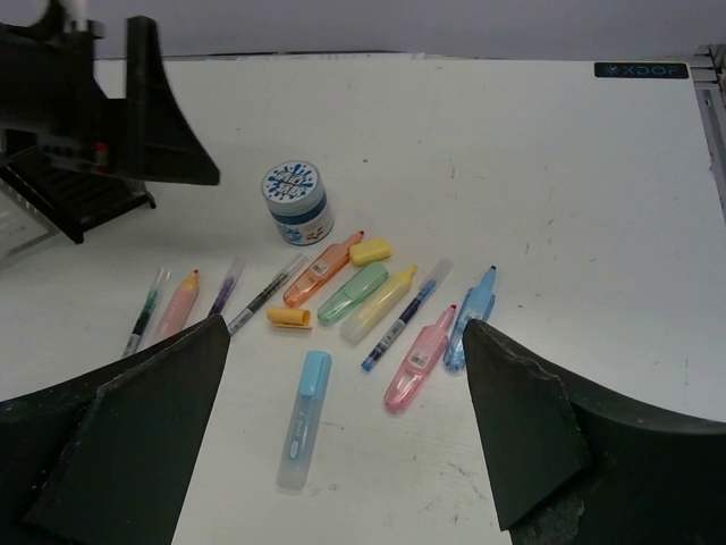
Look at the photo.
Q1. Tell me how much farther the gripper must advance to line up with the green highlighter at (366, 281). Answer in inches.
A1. ~8.0 in

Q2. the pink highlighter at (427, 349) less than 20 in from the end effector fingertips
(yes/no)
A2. yes

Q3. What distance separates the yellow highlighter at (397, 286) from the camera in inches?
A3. ~17.5 in

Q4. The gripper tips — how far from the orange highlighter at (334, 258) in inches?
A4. ~12.9 in

